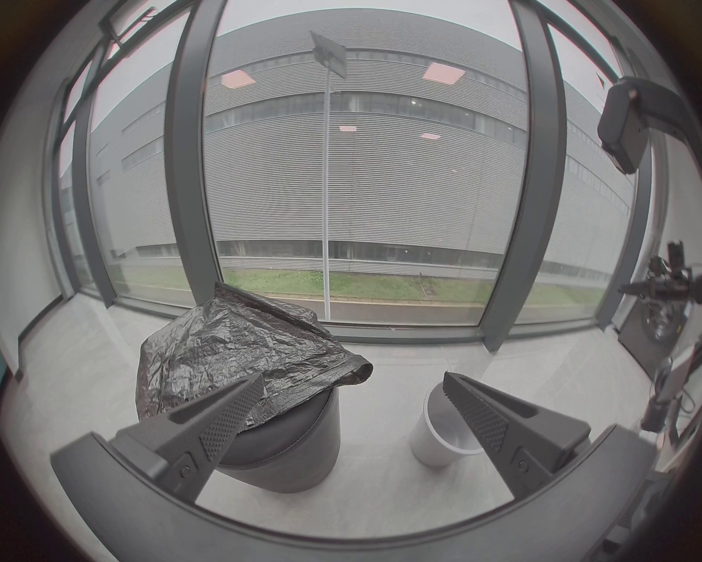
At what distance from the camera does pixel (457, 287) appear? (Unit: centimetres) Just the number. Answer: 83.8
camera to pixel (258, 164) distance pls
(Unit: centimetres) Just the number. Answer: 61.9
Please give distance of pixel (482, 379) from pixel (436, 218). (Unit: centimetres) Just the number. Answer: 74.2
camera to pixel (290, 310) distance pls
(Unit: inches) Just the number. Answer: 12.3
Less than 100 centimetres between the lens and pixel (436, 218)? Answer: Yes.
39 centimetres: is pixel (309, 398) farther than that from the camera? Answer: No.
